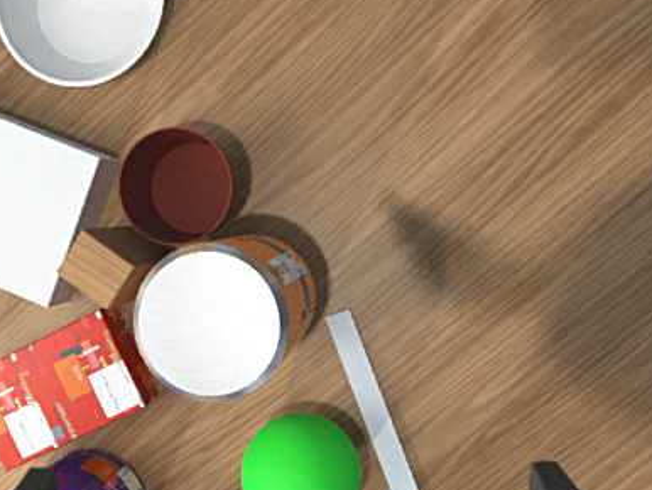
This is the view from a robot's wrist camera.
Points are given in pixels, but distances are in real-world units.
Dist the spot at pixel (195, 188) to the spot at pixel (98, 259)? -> 8.3 cm
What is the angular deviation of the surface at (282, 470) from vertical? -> 66 degrees
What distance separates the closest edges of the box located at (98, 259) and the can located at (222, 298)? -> 1.6 cm
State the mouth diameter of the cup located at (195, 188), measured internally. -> 6.2 cm
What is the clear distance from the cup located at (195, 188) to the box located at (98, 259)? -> 0.9 cm
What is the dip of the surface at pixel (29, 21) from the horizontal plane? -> 44 degrees
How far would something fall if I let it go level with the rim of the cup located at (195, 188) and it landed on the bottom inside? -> 4.0 cm
